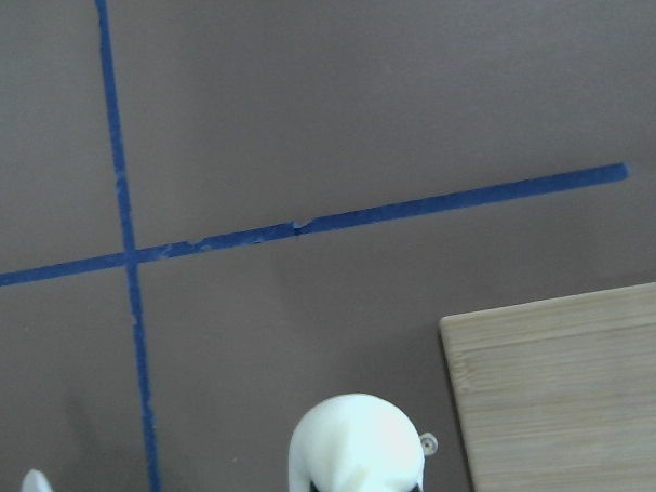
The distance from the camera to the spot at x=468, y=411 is 28.2 cm.
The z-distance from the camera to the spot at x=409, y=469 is 14.6 cm.
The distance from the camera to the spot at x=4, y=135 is 39.8 cm.
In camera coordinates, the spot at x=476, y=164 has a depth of 30.5 cm.
